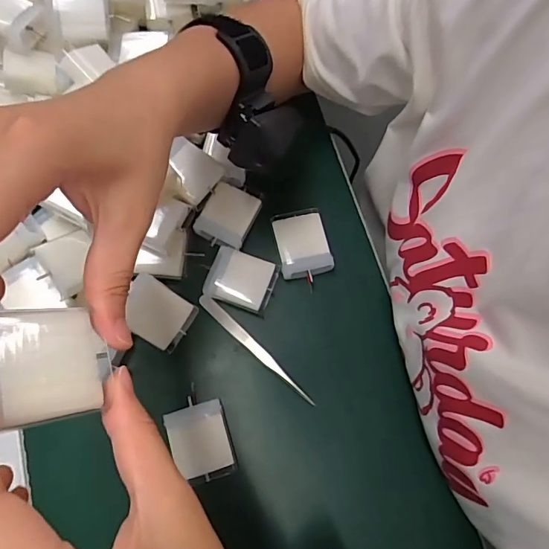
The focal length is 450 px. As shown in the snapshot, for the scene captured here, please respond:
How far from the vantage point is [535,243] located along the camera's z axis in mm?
216

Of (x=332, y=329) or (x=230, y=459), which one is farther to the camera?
(x=332, y=329)

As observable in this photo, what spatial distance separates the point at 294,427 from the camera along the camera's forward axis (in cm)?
33.9

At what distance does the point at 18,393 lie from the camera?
0.152 metres

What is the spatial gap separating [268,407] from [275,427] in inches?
0.62

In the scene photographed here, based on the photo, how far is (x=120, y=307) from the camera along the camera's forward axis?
0.600 ft

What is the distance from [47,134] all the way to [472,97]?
21.7 cm

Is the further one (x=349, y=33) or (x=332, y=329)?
(x=332, y=329)

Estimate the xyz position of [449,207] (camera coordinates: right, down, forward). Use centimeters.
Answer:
(10.4, -3.9, 26.4)

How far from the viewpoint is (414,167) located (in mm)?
310

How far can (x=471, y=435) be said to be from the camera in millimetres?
263

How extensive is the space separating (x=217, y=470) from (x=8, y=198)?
23.3cm

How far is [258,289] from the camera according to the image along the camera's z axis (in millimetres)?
348

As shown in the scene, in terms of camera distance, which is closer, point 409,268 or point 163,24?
point 409,268

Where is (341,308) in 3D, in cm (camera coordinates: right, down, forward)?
(5.4, 2.7, 36.0)

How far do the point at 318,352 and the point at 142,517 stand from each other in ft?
0.729

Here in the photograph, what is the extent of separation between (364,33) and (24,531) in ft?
0.994

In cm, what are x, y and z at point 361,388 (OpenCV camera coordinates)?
(6.7, 8.8, 34.4)

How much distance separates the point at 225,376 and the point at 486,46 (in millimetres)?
271

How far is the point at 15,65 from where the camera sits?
344 mm

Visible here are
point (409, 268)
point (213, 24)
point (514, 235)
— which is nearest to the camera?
point (514, 235)

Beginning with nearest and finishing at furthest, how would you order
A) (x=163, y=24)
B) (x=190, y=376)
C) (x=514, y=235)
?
1. (x=514, y=235)
2. (x=190, y=376)
3. (x=163, y=24)

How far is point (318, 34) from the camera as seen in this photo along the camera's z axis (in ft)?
1.012
